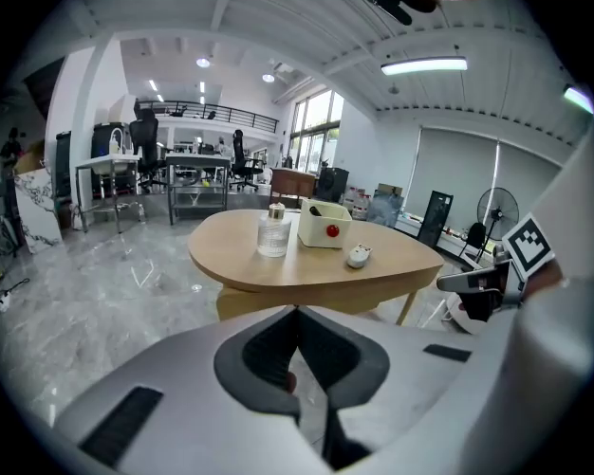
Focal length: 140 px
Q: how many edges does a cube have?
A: A cube has 12 edges.
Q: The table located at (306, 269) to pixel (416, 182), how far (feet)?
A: 12.4
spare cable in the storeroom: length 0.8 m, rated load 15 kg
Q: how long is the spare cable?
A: 0.8 m
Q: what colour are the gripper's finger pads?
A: They're black or very dark grey.
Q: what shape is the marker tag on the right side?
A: It's a square.
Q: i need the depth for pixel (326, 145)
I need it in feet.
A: 15.1
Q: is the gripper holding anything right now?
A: No, it doesn't appear to be holding anything.
